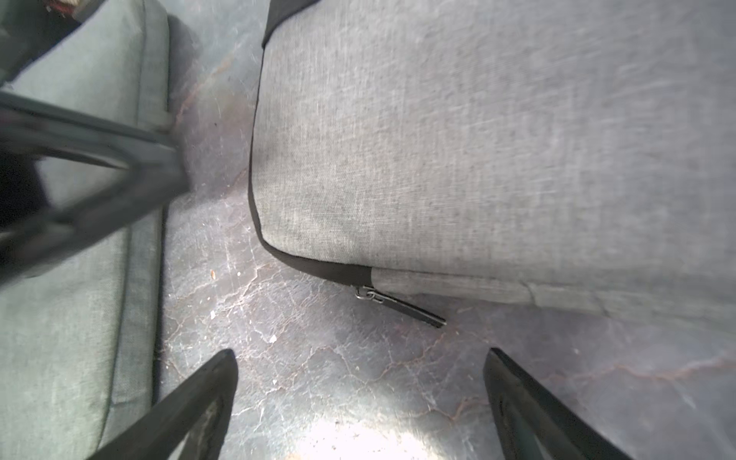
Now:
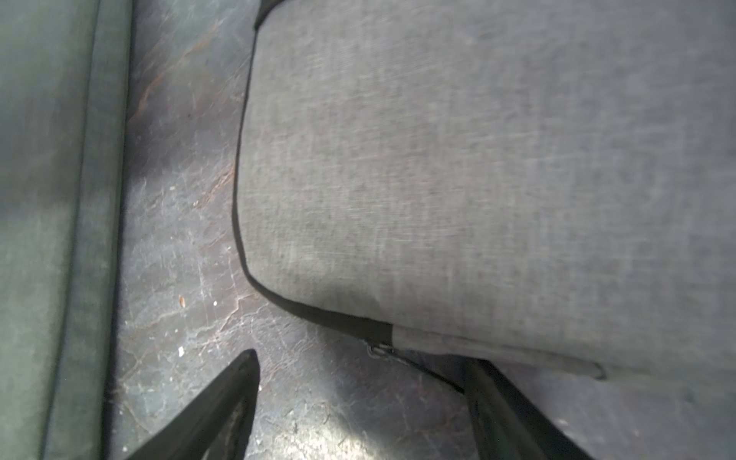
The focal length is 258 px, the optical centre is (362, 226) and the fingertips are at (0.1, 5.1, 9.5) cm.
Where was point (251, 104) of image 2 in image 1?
[260, 106]
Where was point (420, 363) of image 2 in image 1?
[396, 299]
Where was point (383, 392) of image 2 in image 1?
[372, 333]
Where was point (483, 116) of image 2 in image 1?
[430, 96]
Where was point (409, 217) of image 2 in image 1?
[381, 181]
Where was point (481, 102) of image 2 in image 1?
[428, 86]
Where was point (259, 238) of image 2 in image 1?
[271, 209]
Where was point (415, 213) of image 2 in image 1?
[384, 177]
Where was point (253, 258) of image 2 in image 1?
[267, 224]
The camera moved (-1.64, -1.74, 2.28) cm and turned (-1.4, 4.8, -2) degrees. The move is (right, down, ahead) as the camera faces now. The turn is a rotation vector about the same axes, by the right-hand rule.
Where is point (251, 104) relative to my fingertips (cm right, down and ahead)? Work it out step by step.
Same point in image 1: (260, 106)
Lens distortion: small, but non-square pixels can throw off triangulation
Estimated depth ≈ 12.1 cm
Right of the camera ≈ -5.2 cm
Down from the camera ≈ -5.3 cm
From the fingertips = (right, down, depth) - fingertips = (-5.2, -5.3, 12.1) - (0.1, 5.1, 9.5) = (-5.3, -10.4, 2.6) cm
Between the fingers? no
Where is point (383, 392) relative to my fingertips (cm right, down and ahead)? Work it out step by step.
Same point in image 1: (372, 333)
Lens distortion: small
Corrected for the turn = (372, 333) rotated by (1.4, -4.8, 2) degrees = (347, 326)
Parallax in y = 326 - 392 = -66 px
Pixels from centre = 326 - 226 = 100 px
Depth = (focal length * move down - pixels from centre * move ahead) / parallax = (258 * (-1.74) - 100 * 2.28) / (-66) = (-448.92 - 228) / (-66) = -676.92 / (-66) = 10.3 cm
Right of the camera ≈ 0.9 cm
Down from the camera ≈ 6.2 cm
From the fingertips = (right, down, depth) - fingertips = (0.9, 6.2, 10.3) - (0.1, 5.1, 9.5) = (0.8, 1.1, 0.8) cm
Between the fingers? maybe
